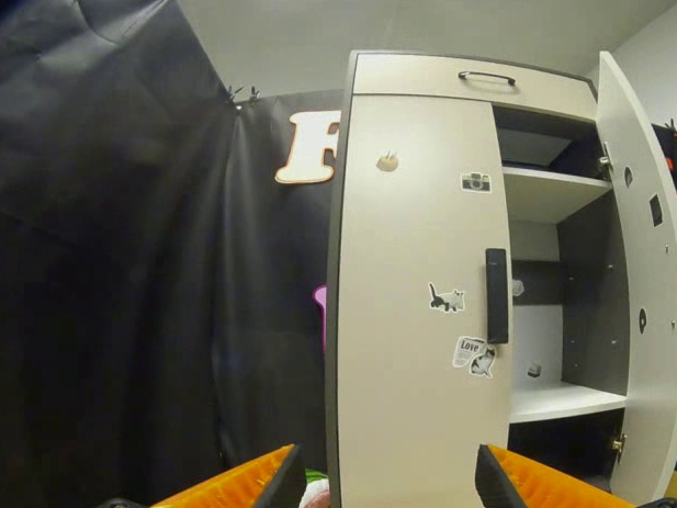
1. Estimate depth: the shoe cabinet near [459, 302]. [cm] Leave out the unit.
45.2
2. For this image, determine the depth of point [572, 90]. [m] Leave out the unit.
0.543
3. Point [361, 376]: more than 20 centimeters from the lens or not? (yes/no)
Yes
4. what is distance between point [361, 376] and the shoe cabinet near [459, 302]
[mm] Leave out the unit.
177
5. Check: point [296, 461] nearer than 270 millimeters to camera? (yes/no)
Yes
